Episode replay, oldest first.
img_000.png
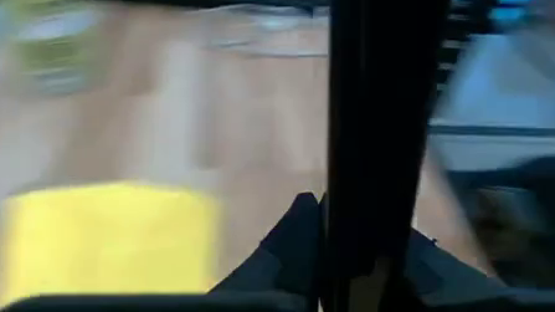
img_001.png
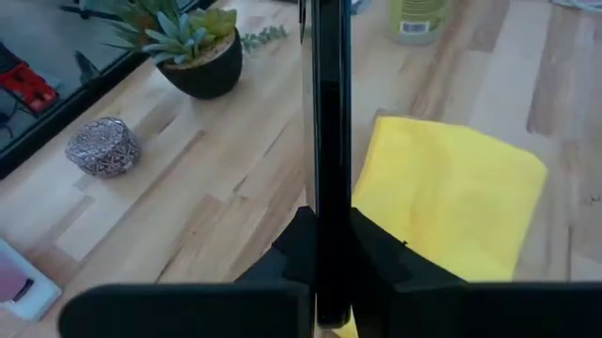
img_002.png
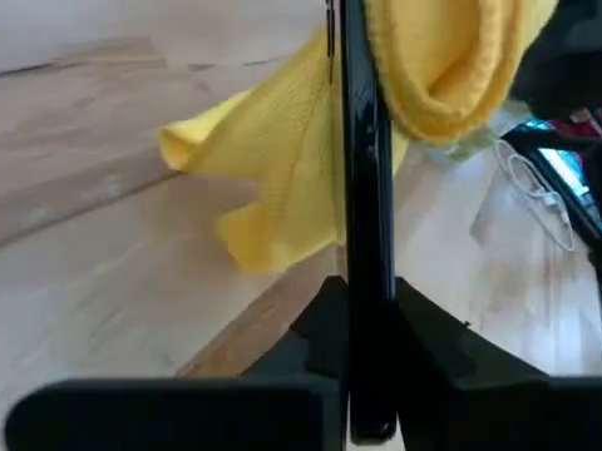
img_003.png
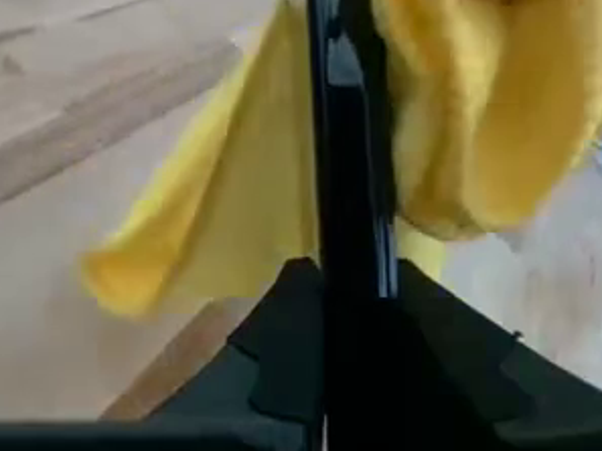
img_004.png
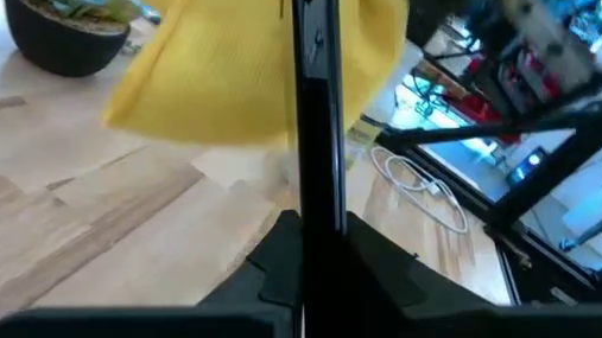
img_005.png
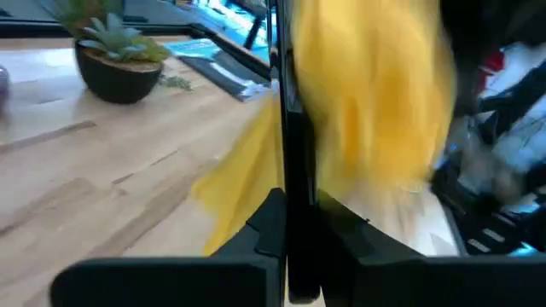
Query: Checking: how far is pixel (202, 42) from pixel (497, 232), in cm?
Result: About 101.1 cm
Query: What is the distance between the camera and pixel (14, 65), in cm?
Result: About 34.4 cm
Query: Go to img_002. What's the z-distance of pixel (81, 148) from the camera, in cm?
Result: About 20.0 cm
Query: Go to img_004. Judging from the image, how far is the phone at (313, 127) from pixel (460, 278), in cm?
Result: About 52.9 cm
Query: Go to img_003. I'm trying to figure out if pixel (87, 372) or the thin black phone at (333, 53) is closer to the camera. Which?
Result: The thin black phone at (333, 53)
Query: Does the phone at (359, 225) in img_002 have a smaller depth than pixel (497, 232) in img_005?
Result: Yes
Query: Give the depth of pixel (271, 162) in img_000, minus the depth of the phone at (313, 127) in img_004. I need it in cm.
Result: 32.5 cm
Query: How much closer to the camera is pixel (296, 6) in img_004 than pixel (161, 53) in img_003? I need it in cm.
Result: 24.1 cm
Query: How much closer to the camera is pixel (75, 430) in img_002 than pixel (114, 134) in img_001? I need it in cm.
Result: 28.6 cm
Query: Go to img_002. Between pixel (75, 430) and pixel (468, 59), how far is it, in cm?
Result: About 9.3 cm
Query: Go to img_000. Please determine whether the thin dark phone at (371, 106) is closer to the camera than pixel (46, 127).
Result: Yes
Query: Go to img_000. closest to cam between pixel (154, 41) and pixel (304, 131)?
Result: Pixel (304, 131)
